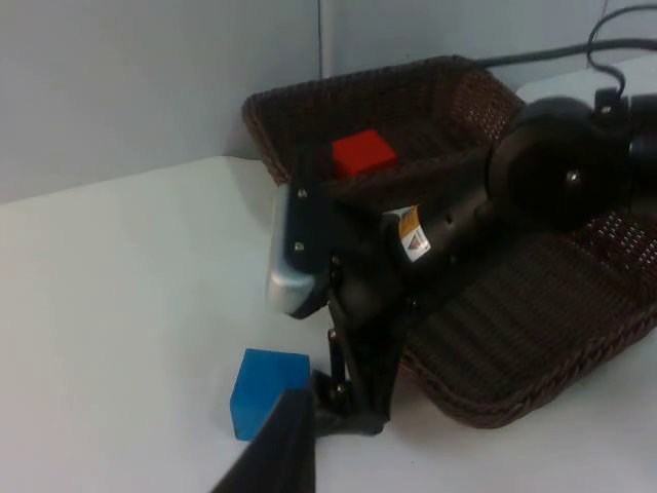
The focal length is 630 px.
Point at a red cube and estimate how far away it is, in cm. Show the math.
Location: (362, 154)
Edge pixels: (333, 162), (389, 144)
Span in the image = √((389 - 333)² + (162 - 144)²) = 59 px
Real span ≈ 6.0 cm
Depth = focal length · real span / span in the image = 630 · 6.0 / 59 = 64.1 cm
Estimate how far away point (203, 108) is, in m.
0.690
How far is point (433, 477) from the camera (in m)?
0.450
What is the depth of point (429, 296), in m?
0.361
